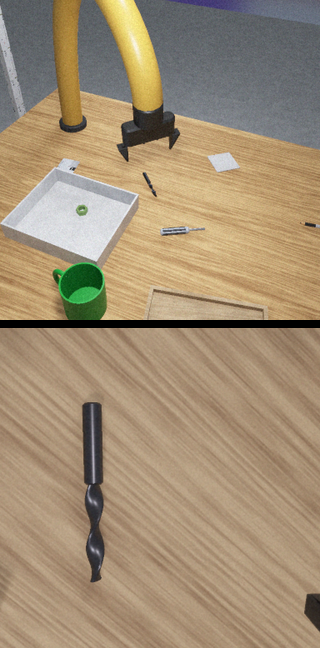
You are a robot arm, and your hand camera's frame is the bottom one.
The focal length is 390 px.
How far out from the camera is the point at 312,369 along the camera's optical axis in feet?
0.780

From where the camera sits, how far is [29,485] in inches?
8.26

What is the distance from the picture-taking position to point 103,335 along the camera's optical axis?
0.695 feet

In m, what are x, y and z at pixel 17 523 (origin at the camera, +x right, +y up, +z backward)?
(-0.078, -0.020, -0.210)

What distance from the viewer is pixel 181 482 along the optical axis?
0.746 feet

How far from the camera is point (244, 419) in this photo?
23.2 centimetres

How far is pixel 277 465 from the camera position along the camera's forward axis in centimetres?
23.8

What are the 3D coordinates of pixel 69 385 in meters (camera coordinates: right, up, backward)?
(-0.049, 0.056, -0.210)

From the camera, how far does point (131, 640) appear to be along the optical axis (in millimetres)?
229

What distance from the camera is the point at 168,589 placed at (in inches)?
9.10

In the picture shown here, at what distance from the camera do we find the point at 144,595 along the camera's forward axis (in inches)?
8.99
